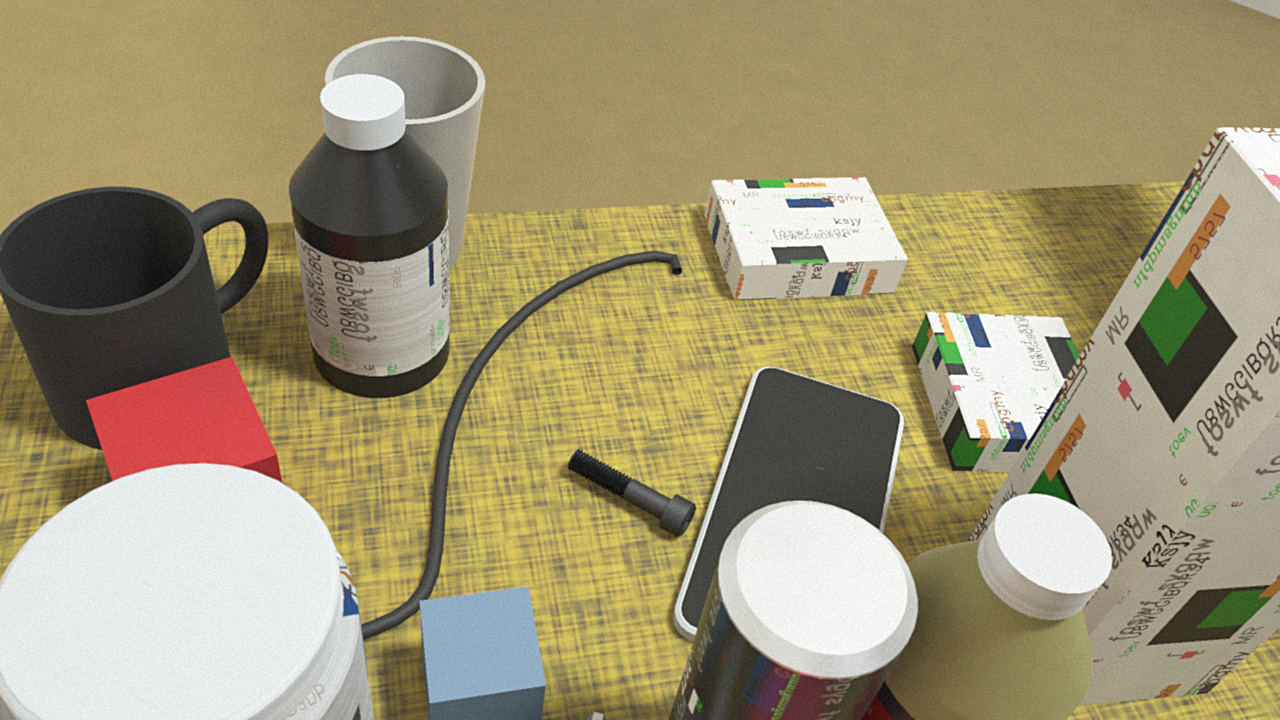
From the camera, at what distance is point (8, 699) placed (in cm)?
21.8

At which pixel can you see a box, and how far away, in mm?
(991, 382), 493 mm

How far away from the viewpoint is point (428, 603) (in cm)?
36.8

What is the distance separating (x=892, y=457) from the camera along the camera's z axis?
47.7 cm

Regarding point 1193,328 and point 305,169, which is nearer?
point 1193,328

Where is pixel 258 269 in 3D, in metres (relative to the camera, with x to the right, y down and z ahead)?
(-0.170, -0.040, 0.481)

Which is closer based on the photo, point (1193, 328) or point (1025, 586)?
point (1025, 586)

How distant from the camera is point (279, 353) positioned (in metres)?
0.487

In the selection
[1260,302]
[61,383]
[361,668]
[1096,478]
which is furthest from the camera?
[61,383]

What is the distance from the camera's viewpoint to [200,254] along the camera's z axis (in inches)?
16.25

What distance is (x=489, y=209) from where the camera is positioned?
156.9 cm

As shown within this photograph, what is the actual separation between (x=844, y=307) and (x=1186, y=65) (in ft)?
6.332

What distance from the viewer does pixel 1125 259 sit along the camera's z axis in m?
0.610

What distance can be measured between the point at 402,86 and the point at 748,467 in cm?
24.1

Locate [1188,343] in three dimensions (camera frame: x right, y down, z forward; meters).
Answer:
(0.161, -0.005, 0.316)

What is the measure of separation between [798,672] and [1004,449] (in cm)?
24.7

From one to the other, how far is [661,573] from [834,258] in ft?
0.641

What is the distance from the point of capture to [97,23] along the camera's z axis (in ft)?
5.819
